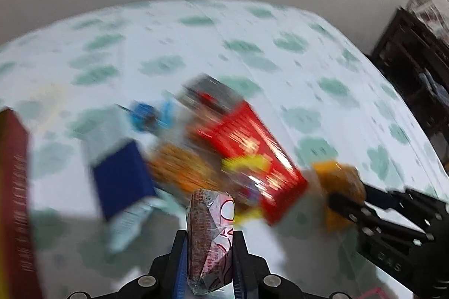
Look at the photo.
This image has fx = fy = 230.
Q1. I'd like to know the width of the pink snack.
A1. 0.8 inches

Q2. Find the depth of the pink snack.
Options: 6.7 inches | 4.3 inches
A2. 4.3 inches

